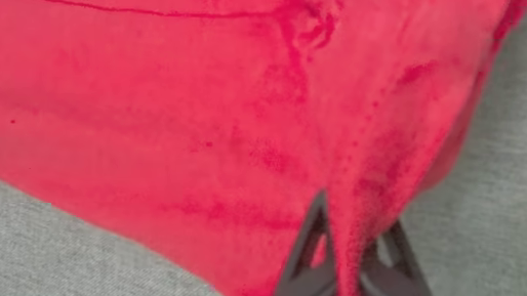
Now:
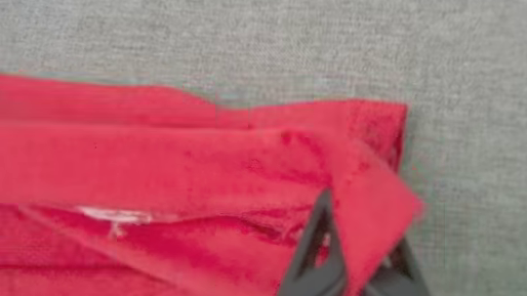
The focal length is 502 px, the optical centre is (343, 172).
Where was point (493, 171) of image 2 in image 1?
out of view
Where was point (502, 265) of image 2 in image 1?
out of view
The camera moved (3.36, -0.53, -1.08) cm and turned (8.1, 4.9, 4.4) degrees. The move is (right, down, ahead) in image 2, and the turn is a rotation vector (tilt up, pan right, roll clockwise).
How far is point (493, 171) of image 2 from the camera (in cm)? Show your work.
Same point in image 1: out of view, so can't triangulate
Depth by eye ≈ 14.4 cm
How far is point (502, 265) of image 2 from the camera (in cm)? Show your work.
Same point in image 1: out of view, so can't triangulate
Depth by eye ≈ 14.0 cm
